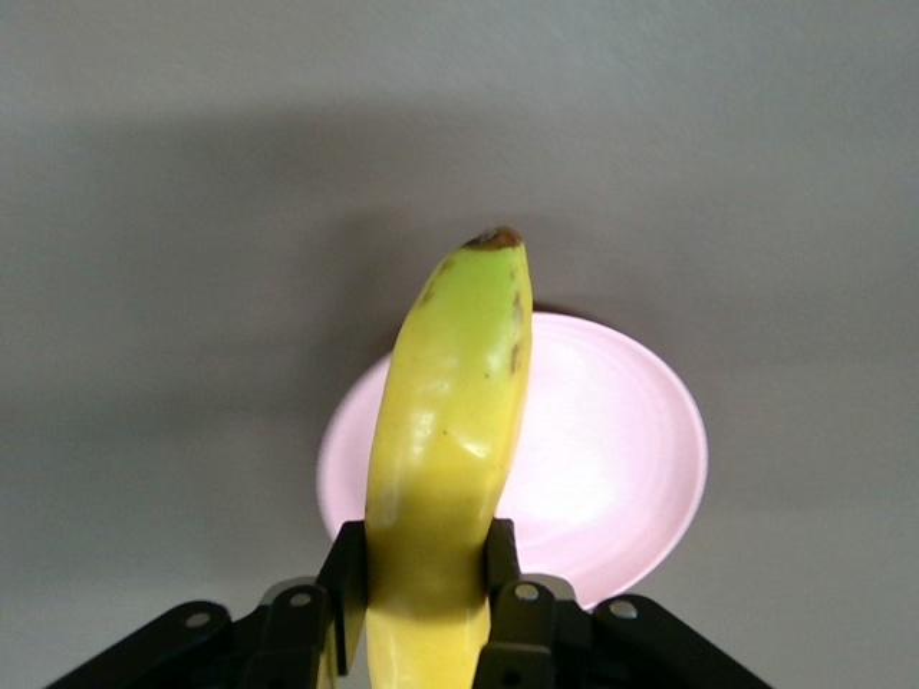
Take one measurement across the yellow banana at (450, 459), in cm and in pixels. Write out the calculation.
True size ≈ 3.7 cm
Edge pixels: (372, 447), (508, 468)
Size in the image = √((508 − 372)² + (468 − 447)²) = 138 px
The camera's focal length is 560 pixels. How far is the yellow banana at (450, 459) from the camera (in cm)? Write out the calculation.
Depth = focal length × true size / size in the image = 560 × 3.7 / 138 = 15.0 cm
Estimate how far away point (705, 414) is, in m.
0.304
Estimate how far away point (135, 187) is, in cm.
24.3
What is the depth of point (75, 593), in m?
0.341
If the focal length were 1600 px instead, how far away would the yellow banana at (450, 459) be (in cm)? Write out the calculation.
Depth = focal length × true size / size in the image = 1600 × 3.7 / 138 = 42.9 cm
